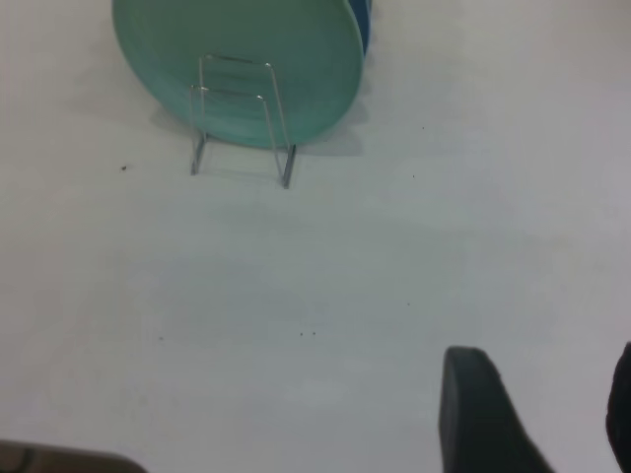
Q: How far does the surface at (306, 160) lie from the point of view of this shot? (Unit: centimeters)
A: ~54.6 cm
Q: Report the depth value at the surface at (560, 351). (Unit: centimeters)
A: ~45.1 cm
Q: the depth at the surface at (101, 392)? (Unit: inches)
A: ~17.0 in
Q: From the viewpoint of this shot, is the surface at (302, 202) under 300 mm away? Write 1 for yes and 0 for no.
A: 0
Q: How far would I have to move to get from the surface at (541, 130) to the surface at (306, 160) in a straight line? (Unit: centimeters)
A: ~22.3 cm
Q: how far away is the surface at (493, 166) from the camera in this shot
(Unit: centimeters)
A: ~54.3 cm
